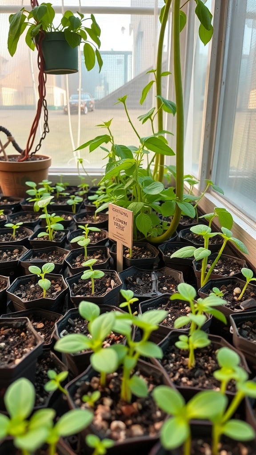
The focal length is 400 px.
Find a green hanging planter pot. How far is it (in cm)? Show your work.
Pixel: (58, 54)
Opposite edges: (47, 32), (69, 73)
Size in pixels = sqrt((69 - 47)**2 + (73 - 32)**2) = 47 px
Actual size ~ 18.0 cm
Depth = focal length * actual size / size in pixels = 400 * 18.0 / 47 = 153.2 cm
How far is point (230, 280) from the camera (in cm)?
108.8
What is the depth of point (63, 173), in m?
2.160
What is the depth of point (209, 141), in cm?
151.9
